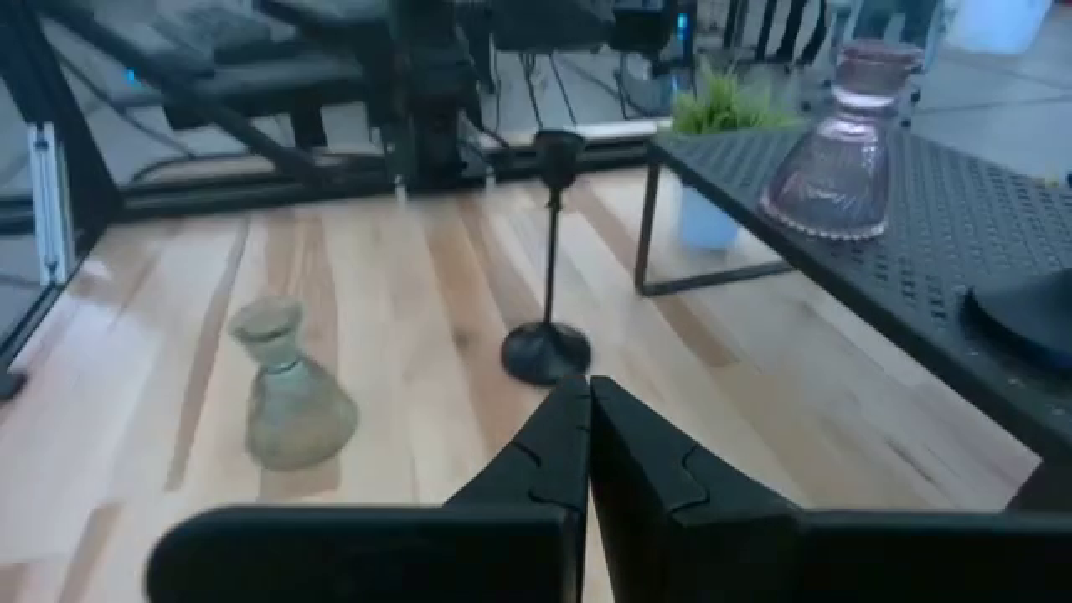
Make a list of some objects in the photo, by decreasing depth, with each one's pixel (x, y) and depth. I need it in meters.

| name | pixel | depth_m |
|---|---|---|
| green potted plant | [721, 103] | 0.475 |
| black candlestick holder | [546, 350] | 0.399 |
| black round object | [540, 352] | 0.399 |
| green glass vase | [300, 417] | 0.326 |
| purple glass vase | [834, 183] | 0.280 |

